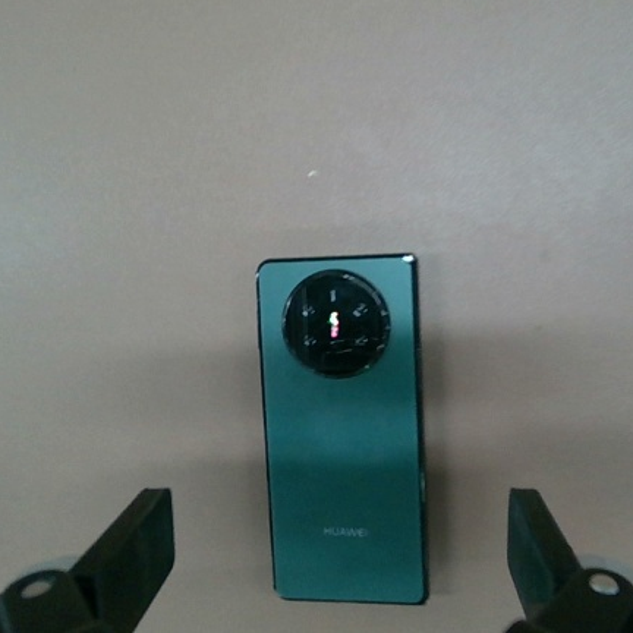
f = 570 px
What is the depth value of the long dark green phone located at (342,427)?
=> I'd say 24.8 centimetres.
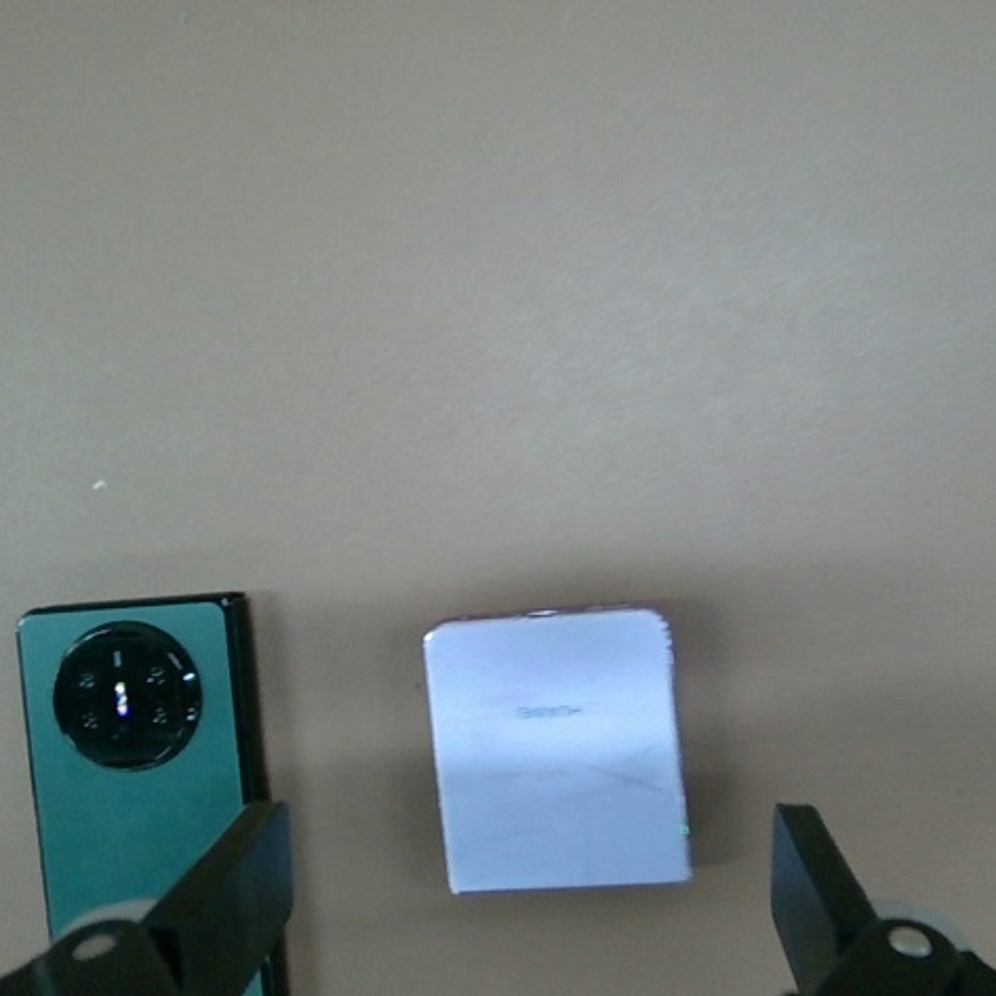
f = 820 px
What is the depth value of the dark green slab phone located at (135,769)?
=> I'd say 25.5 centimetres.
